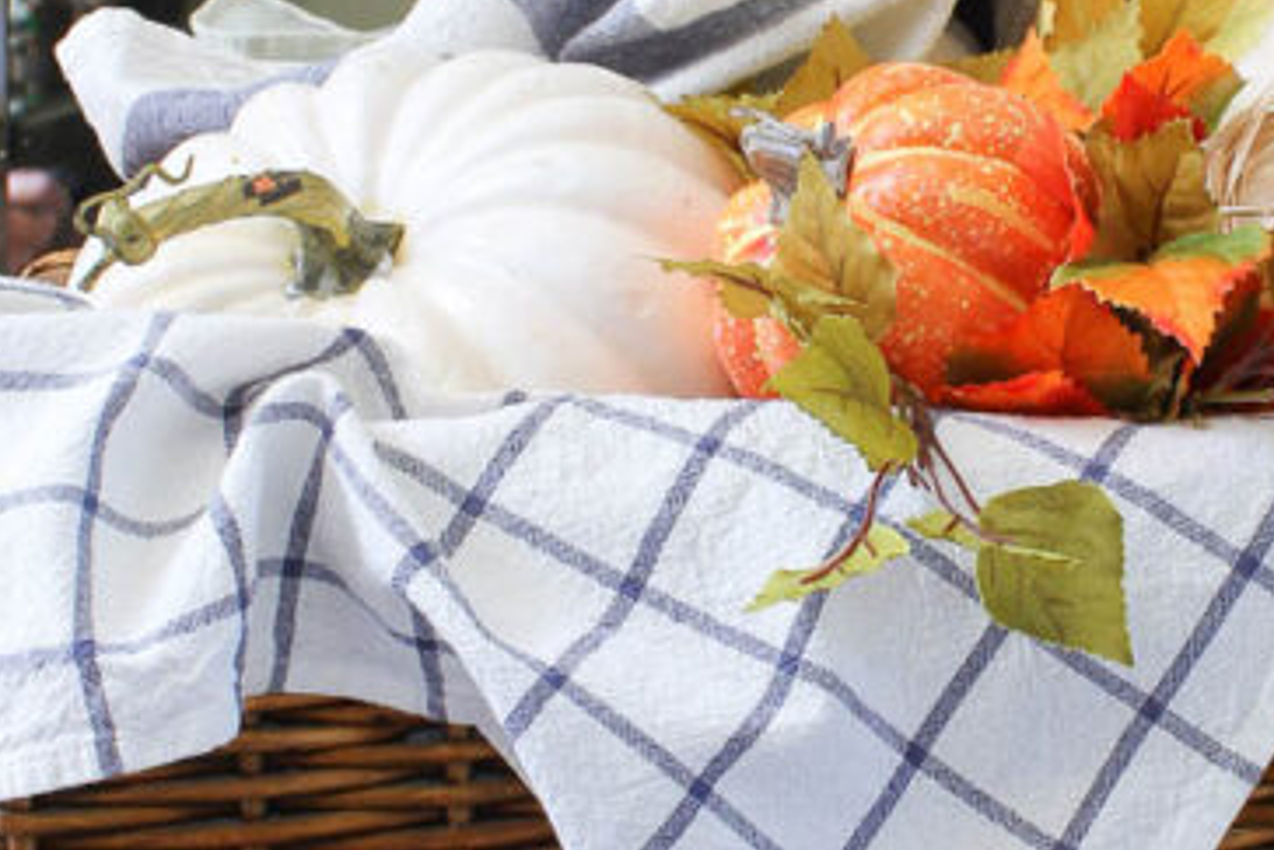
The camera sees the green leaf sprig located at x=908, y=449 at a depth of 871 mm.
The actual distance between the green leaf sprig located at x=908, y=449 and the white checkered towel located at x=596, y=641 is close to 73 mm.
